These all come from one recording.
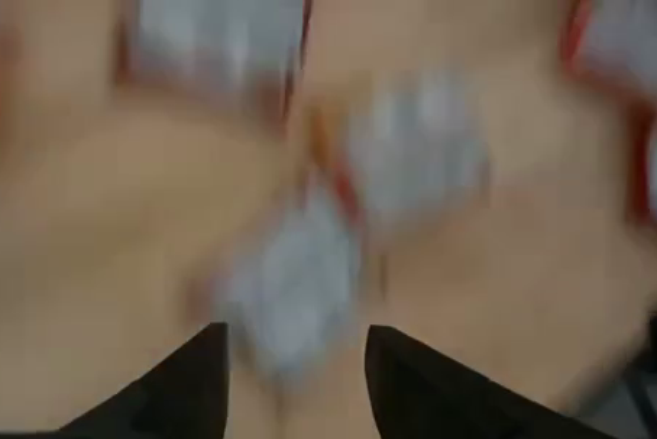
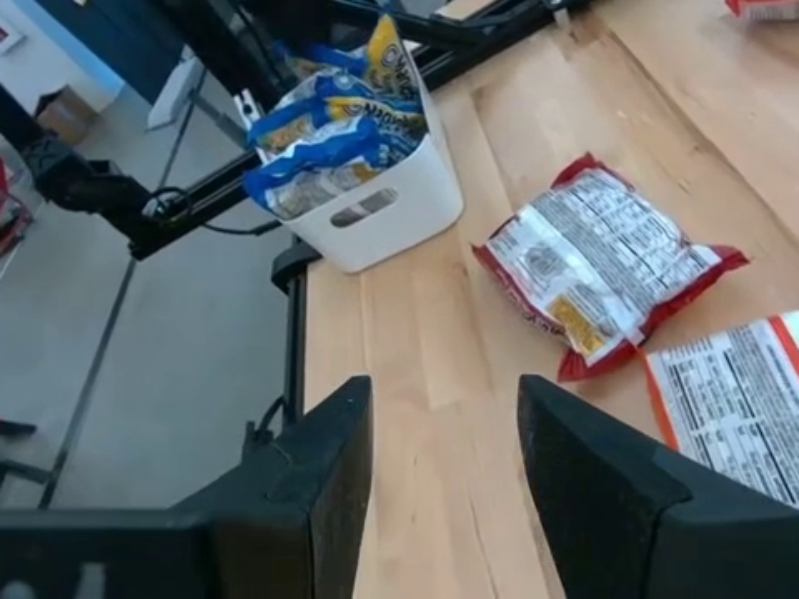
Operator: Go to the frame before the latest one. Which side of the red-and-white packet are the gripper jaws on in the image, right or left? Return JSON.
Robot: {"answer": "right"}
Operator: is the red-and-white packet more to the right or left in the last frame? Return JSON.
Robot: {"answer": "right"}
